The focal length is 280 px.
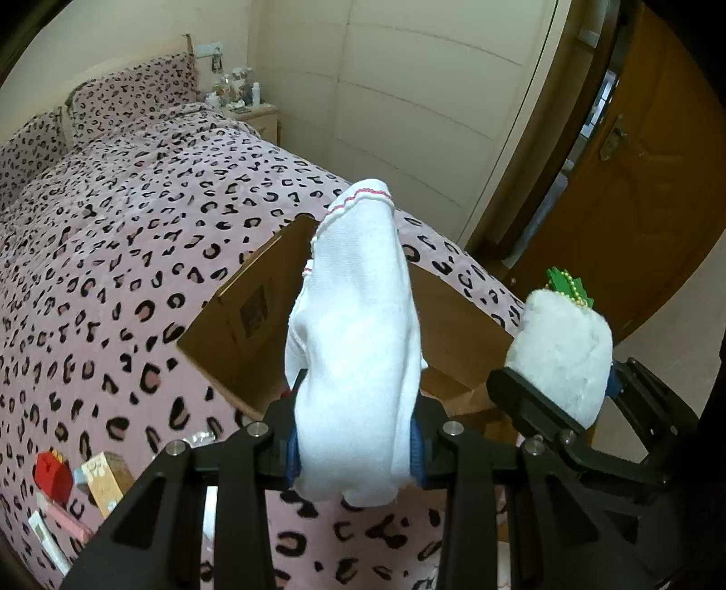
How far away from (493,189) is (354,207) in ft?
3.023

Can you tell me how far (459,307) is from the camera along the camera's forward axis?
217 mm

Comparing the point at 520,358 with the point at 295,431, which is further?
the point at 520,358

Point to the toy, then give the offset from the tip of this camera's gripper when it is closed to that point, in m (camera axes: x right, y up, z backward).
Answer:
(563, 354), offset (0.089, 0.013, 0.037)

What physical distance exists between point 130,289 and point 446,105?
101.8 cm

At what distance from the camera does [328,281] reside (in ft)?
0.340

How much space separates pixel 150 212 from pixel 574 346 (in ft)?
2.170

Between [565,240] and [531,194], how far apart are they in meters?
0.368

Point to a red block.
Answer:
[52, 474]

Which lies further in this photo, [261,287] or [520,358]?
[261,287]

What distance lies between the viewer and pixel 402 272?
9.7cm

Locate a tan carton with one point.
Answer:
(109, 481)

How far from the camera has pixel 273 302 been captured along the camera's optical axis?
244mm

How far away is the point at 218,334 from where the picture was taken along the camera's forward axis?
0.180 meters

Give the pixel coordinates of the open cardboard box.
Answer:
(236, 313)

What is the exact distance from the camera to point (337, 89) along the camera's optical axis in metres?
0.994

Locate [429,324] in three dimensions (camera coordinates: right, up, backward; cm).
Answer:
(6.7, -1.9, -24.4)

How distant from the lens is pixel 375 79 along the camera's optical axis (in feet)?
2.773

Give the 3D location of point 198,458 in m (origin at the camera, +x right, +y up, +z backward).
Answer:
(-0.047, -0.046, -0.064)

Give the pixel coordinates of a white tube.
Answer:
[46, 540]

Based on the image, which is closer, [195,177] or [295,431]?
[295,431]

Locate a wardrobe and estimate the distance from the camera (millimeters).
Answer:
(431, 100), 765 millimeters

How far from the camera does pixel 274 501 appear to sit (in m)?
0.229
